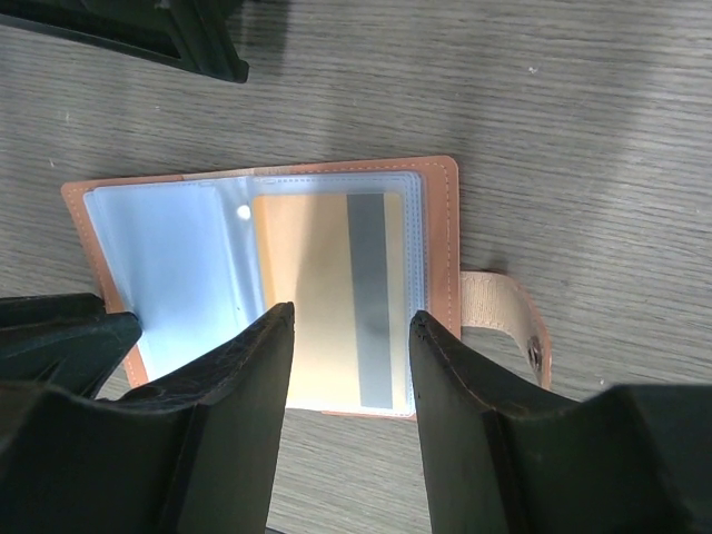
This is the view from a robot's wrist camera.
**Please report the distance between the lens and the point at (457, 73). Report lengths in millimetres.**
around 136 mm

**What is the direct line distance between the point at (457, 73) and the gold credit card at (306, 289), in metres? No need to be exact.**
around 0.09 m

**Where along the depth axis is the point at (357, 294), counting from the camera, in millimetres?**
around 165 mm

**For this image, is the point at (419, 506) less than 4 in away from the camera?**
no

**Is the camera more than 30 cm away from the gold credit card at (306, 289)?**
no

